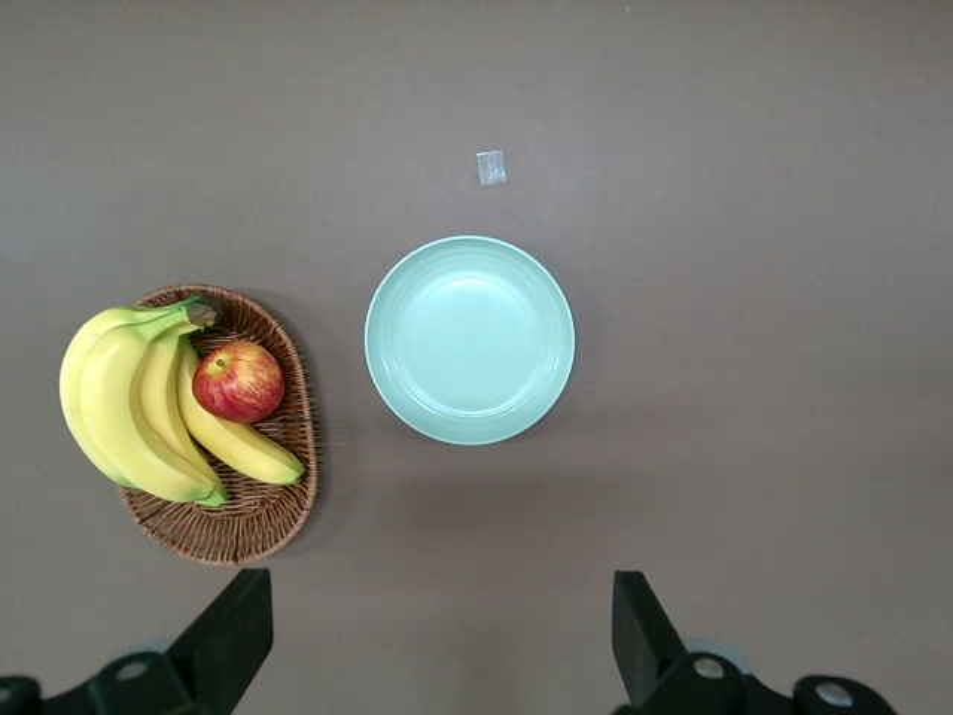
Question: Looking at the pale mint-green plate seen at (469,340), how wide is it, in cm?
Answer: I'd say 19.8 cm.

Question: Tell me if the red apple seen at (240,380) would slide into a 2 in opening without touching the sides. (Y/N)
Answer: N

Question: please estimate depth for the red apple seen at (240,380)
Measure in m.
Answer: 0.522 m or so.

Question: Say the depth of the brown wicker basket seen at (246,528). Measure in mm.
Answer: Its depth is about 591 mm.

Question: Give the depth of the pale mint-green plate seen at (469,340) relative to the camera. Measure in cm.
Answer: The pale mint-green plate seen at (469,340) sits about 56.3 cm away.

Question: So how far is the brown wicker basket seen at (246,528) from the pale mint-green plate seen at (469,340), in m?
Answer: Best guess: 0.301 m.

